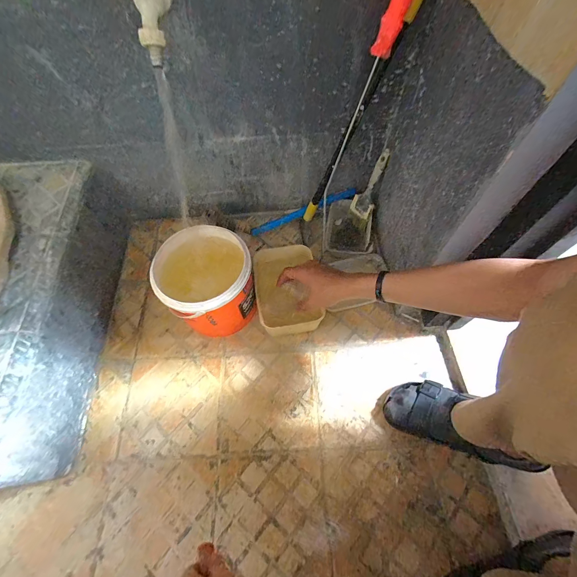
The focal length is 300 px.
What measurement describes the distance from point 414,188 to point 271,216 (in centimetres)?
41.6

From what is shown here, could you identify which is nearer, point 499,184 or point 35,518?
point 499,184

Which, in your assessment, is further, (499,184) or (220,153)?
(220,153)

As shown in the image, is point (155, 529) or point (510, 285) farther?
point (155, 529)

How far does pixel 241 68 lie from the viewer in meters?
0.552

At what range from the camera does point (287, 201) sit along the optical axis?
0.831 meters

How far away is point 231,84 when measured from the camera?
57.1cm

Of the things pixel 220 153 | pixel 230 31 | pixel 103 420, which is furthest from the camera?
pixel 220 153

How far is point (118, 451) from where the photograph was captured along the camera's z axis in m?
0.579

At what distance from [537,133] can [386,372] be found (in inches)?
19.08

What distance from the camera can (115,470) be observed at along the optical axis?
0.565m

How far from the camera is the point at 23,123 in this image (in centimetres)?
59.8

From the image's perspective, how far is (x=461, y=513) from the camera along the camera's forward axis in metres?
0.517

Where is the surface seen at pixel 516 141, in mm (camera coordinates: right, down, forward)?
(242, -156, 317)

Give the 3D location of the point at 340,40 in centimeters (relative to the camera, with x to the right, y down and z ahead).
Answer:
(9.0, -43.2, 51.8)

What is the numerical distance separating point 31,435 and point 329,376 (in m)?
0.530

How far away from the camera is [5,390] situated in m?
0.451

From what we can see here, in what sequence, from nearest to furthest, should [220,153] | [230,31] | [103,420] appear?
[230,31], [103,420], [220,153]

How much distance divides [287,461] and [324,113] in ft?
2.337

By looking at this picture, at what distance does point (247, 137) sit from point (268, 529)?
2.530 feet

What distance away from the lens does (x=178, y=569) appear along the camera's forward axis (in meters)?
0.494

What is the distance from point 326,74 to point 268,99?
12.1 cm

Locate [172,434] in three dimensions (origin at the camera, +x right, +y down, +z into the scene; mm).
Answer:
(-232, 292, 595)
